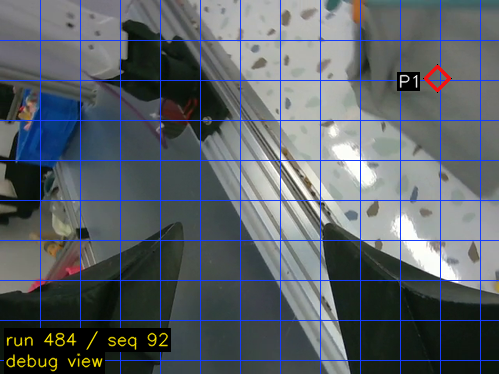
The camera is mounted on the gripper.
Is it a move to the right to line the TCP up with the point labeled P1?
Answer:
yes
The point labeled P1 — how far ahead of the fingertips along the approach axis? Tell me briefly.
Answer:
Around 19.3 cm forward.
